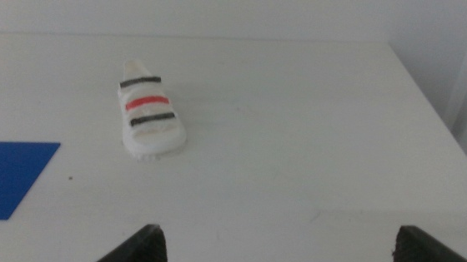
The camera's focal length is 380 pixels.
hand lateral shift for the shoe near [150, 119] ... 11 cm to the left
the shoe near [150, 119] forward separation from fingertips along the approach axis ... 24 cm
